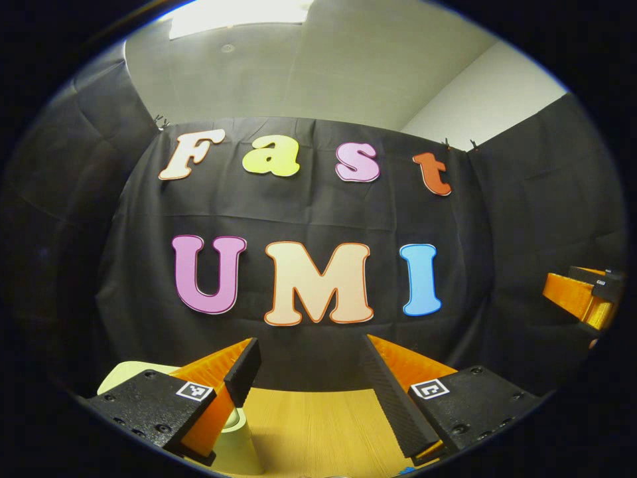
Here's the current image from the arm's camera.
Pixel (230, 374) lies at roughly 9.2 cm from the camera.
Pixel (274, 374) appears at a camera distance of 57.0 cm.
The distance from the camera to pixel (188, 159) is 71.9 cm.
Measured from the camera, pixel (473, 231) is 66.4 cm away.
